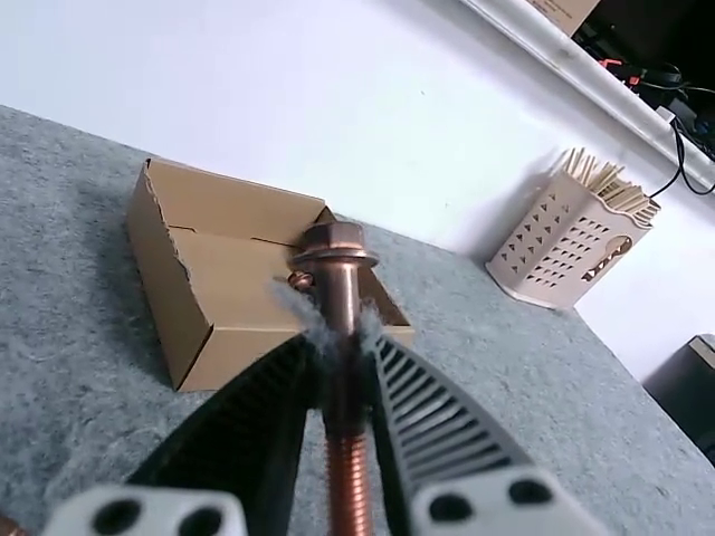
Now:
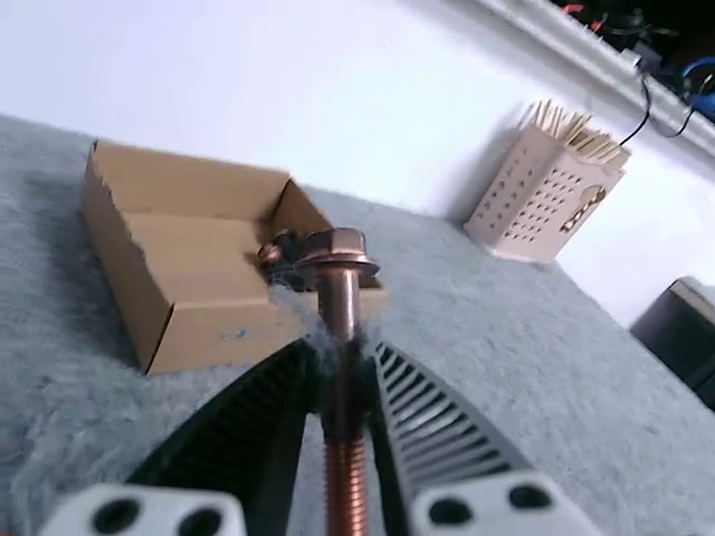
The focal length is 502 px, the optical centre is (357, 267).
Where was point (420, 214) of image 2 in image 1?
[444, 250]
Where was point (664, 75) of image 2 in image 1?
[698, 133]
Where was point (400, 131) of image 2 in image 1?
[433, 168]
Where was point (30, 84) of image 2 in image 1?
[89, 97]
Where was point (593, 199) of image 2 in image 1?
[618, 249]
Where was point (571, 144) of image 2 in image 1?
[601, 194]
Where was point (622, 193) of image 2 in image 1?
[648, 246]
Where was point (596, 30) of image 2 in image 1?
[633, 85]
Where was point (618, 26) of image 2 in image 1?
[655, 82]
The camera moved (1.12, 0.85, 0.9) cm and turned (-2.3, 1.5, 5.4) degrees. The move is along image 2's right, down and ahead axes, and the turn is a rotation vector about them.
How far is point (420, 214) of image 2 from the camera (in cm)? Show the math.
In image 1: (444, 250)
Lens distortion: small
Without the rotation = (444, 250) rotated by (2.3, -1.5, -5.4) degrees = (428, 222)
Shift in x = 428 - 420 = 8 px, too small to triangulate
Depth ≈ 64.4 cm
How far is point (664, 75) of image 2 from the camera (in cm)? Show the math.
In image 1: (698, 133)
Lens distortion: small
Without the rotation = (698, 133) rotated by (2.3, -1.5, -5.4) degrees = (668, 83)
Shift in y = 83 - 75 = 8 px, too small to triangulate
Depth ≈ 70.9 cm
